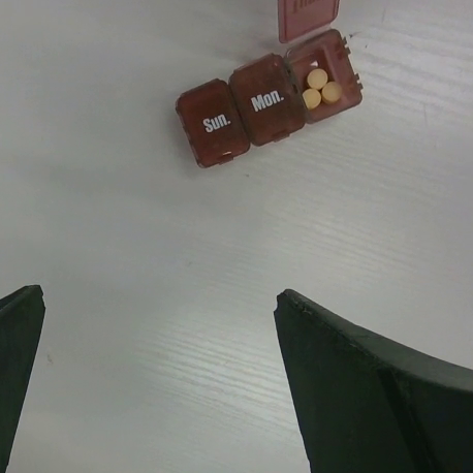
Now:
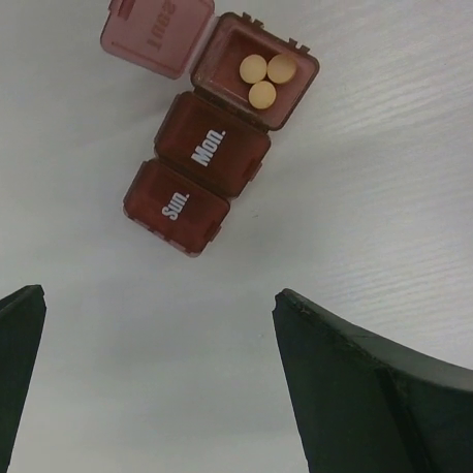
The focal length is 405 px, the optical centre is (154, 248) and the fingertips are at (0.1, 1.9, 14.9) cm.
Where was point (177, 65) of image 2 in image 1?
[289, 35]
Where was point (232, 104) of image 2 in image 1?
[297, 88]
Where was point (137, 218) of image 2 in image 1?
[181, 114]
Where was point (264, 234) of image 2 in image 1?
[244, 191]
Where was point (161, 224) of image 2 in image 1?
[194, 129]
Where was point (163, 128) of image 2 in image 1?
[245, 67]
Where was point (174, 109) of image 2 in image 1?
[261, 61]
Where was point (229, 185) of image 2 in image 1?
[259, 135]
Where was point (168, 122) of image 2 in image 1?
[251, 66]
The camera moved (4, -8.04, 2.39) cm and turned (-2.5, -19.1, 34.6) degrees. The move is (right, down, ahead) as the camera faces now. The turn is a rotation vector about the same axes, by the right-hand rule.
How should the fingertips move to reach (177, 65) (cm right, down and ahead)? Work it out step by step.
Match in image 1: (289, 35)
Lens distortion: small
Without the rotation = (289, 35) rotated by (2.5, 19.1, -34.6) degrees = (273, -103)
Disparity in y = -103 - 65 = -168 px
Pixels from centre = -103 - 248 = -351 px
Depth = (focal length * move down - pixels from centre * move ahead) / disparity = (405 * (-8.04) - (-351) * 2.39) / (-168) = (-3256.2 - (-838.89)) / (-168) = -2417.31 / (-168) = 14.4 cm
Right of the camera = (x - centre x) * depth / focal length = (177 - 154) * 14.4 / 405 = 0.8 cm
Down from the camera = (y - centre y) * depth / focal length = (65 - 248) * 14.4 / 405 = -6.5 cm
Offset = (right, down, depth) - fingertips = (0.8, -6.5, 14.4) - (0.1, 1.9, 14.9) = (0.7, -8.4, -0.5) cm
Would closing now pinch that exact spot? no
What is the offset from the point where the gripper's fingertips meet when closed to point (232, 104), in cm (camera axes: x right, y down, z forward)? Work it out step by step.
Match in image 1: (297, 88)
Lens distortion: small
Without the rotation = (297, 88) rotated by (2.5, 19.1, -34.6) degrees = (317, -63)
Disparity in y = -63 - 104 = -167 px
Pixels from centre = -63 - 248 = -311 px
Depth = (focal length * move down - pixels from centre * move ahead) / disparity = (405 * (-8.04) - (-311) * 2.39) / (-167) = (-3256.2 - (-743.29)) / (-167) = -2512.91 / (-167) = 15.0 cm
Right of the camera = (x - centre x) * depth / focal length = (232 - 154) * 15.0 / 405 = 2.9 cm
Down from the camera = (y - centre y) * depth / focal length = (104 - 248) * 15.0 / 405 = -5.3 cm
Offset = (right, down, depth) - fingertips = (2.9, -5.3, 15.0) - (0.1, 1.9, 14.9) = (2.8, -7.2, 0.1) cm
Would closing now pinch that exact spot? no
